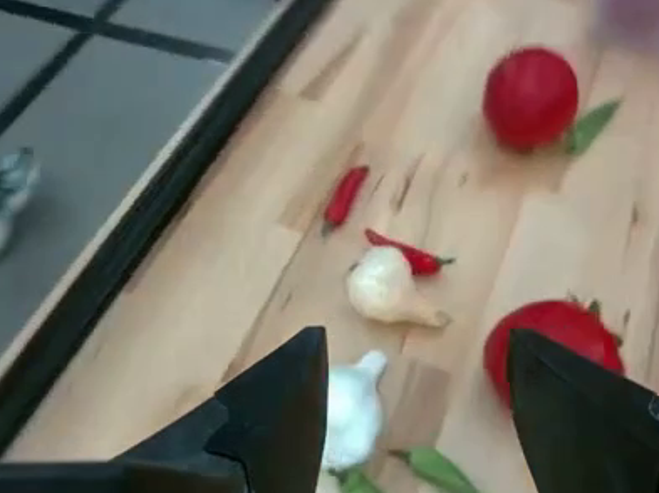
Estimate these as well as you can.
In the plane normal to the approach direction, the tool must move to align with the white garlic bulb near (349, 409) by 0.8 inches to the left and 4.4 inches down.
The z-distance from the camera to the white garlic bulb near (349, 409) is 11.1 inches.
